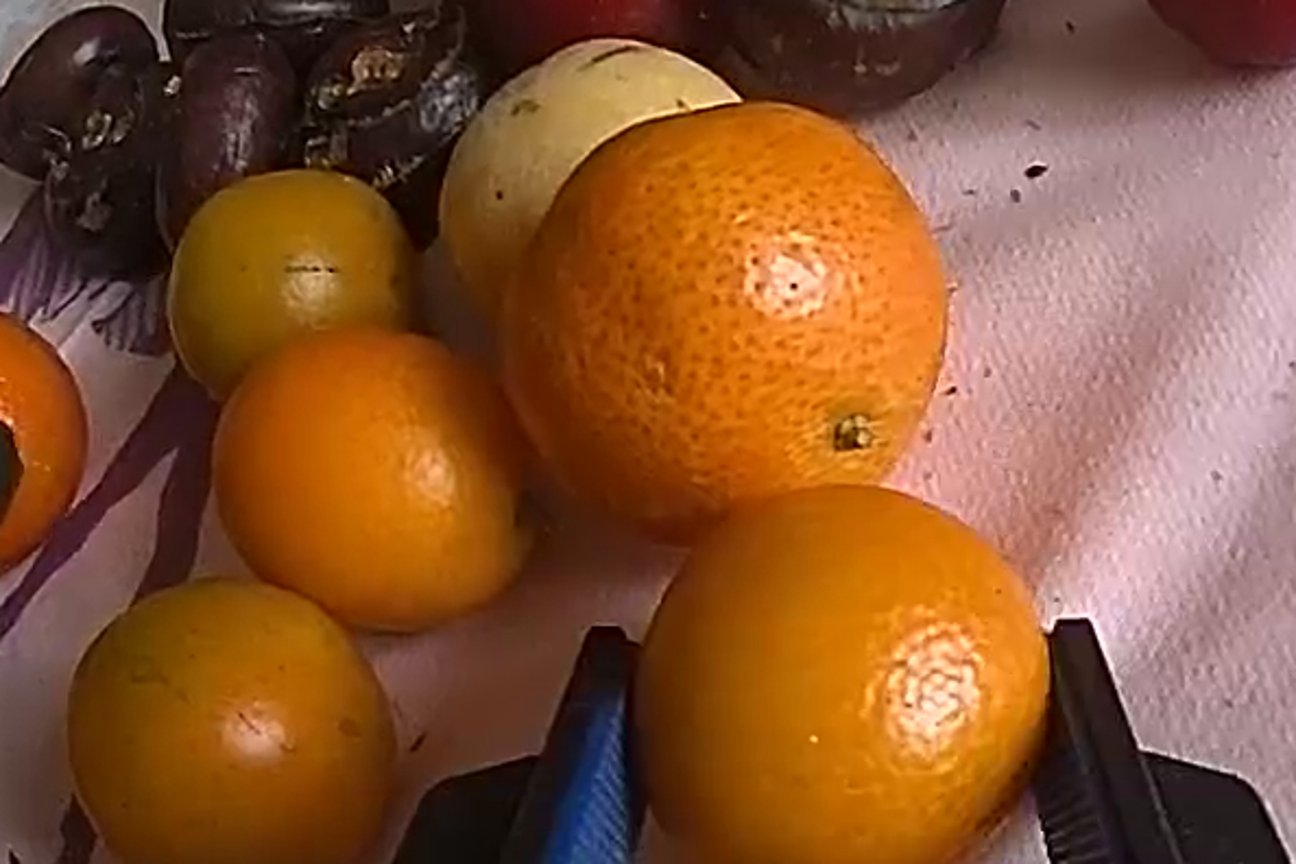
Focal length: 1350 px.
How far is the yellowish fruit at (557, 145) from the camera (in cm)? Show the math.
Real size ~ 3.7 cm
Endpoints: (446, 245), (666, 50)
Apparent size = sqrt((666 - 446)**2 + (245 - 50)**2) = 294 px
Distance = focal length * real size / apparent size = 1350 * 3.7 / 294 = 17.0 cm
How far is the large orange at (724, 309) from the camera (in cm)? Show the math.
Real size ~ 4.4 cm
Endpoints: (506, 377), (934, 246)
Apparent size = sqrt((934 - 506)**2 + (377 - 246)**2) = 448 px
Distance = focal length * real size / apparent size = 1350 * 4.4 / 448 = 13.3 cm
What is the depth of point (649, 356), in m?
0.122
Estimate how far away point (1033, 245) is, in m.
0.163
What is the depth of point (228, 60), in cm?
19.6
